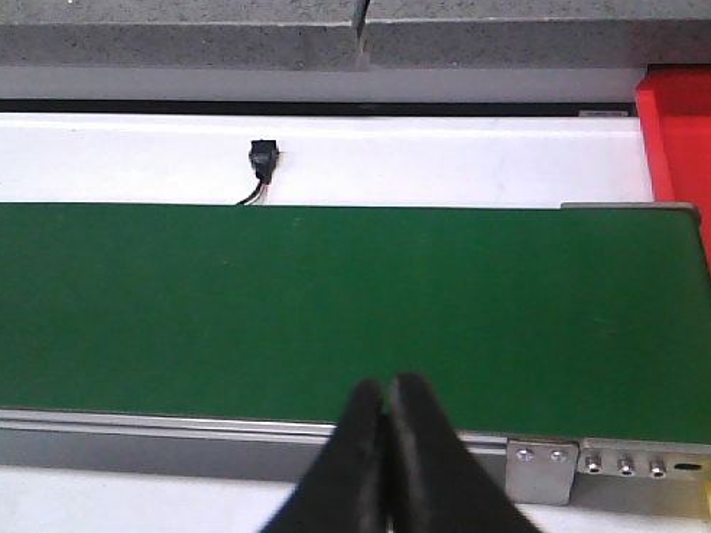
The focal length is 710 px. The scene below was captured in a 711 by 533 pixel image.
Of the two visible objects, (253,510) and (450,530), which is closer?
(450,530)

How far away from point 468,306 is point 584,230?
0.09 meters

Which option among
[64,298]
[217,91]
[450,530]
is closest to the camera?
[450,530]

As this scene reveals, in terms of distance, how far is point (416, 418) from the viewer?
0.10 meters

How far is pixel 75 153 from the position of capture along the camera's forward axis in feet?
2.05

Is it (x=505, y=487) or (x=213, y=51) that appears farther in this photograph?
(x=213, y=51)

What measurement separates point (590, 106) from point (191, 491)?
0.42 metres

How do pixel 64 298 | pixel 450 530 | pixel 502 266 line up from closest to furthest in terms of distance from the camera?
pixel 450 530, pixel 502 266, pixel 64 298

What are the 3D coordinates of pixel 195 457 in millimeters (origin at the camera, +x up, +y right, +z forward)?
(-104, -87, 399)

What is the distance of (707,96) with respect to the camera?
1.772 ft

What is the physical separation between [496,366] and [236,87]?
373 mm

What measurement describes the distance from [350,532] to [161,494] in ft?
1.23

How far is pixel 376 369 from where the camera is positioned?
0.37m

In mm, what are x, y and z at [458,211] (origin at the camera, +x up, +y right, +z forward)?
(33, 63, 430)

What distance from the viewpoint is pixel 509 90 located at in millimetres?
576

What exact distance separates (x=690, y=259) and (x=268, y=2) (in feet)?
1.22

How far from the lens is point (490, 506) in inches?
2.99

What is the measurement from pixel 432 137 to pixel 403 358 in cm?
26.5

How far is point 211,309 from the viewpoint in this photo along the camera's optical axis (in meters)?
0.41

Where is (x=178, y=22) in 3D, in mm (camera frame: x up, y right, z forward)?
(192, -139, 560)

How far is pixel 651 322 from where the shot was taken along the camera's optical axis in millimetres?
365

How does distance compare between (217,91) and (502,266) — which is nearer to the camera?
(502,266)

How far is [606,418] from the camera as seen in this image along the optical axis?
33.5 centimetres
